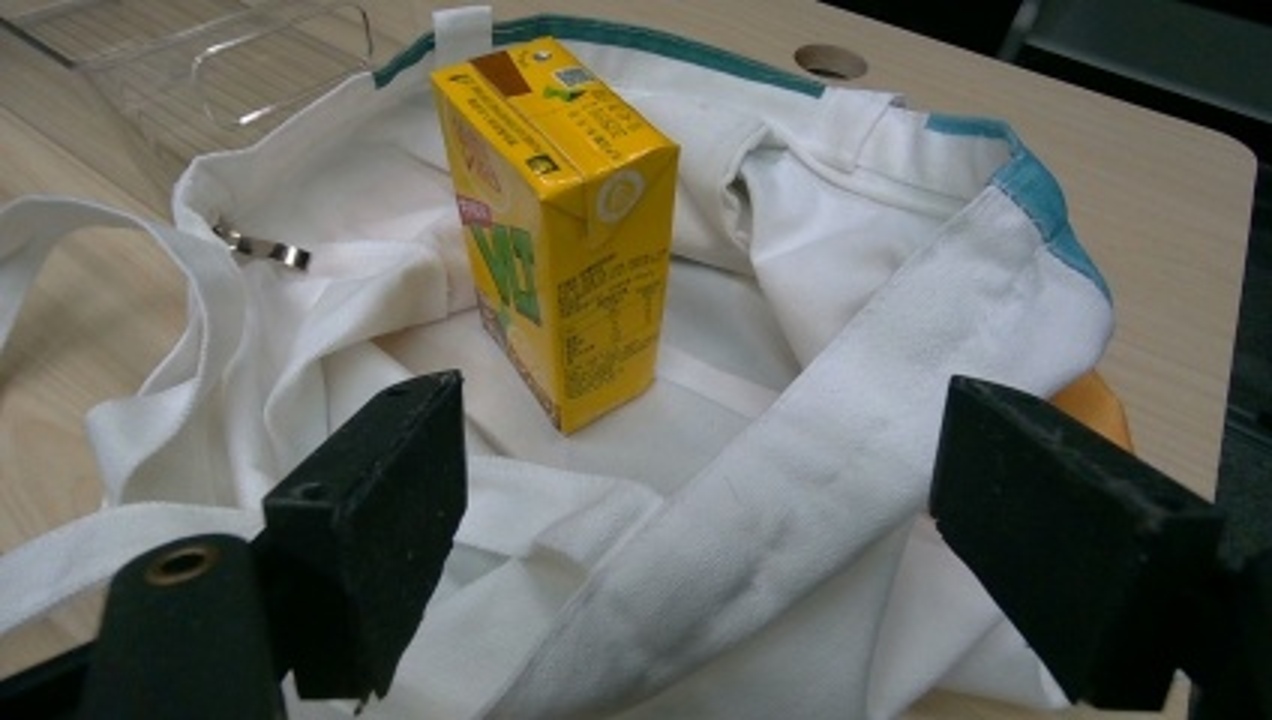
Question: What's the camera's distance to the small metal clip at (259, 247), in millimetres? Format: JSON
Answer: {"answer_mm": 245}

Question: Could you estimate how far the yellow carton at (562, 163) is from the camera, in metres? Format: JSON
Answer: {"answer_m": 0.154}

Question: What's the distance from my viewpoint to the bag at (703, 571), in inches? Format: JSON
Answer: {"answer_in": 5.3}

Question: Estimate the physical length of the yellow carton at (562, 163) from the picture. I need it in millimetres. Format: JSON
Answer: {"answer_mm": 120}

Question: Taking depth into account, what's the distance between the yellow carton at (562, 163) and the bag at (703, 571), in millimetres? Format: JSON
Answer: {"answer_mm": 97}

